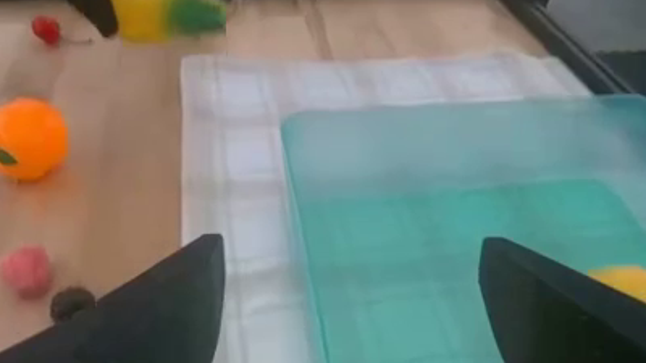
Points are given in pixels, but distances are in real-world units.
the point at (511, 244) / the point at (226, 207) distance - 262 mm.
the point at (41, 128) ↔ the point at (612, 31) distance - 2777 mm.
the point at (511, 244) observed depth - 102 mm.
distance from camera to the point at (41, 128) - 337 mm.
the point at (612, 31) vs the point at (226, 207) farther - The point at (612, 31).
